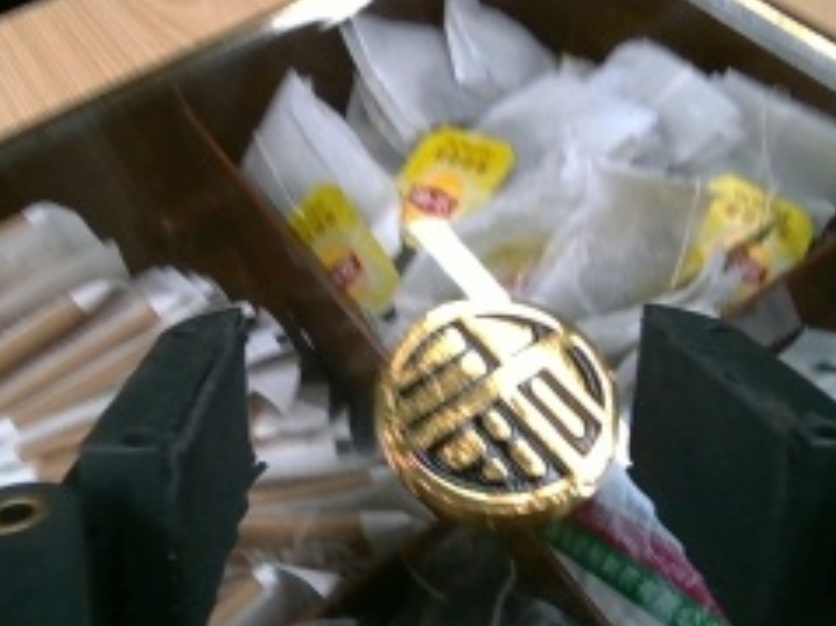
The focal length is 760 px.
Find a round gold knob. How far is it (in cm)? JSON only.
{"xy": [494, 407], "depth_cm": 10.4}
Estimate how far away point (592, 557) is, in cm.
14.2
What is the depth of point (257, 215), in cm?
17.3
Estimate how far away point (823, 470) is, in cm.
6.7
